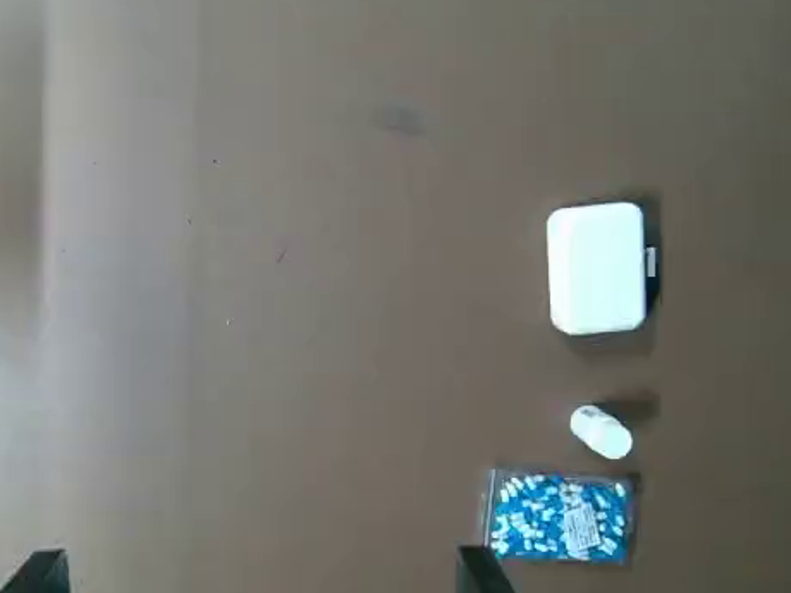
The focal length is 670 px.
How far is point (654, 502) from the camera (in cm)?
62.1
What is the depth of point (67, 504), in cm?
61.9
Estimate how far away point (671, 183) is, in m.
0.575
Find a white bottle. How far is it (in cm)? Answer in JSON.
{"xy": [602, 434], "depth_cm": 56.6}
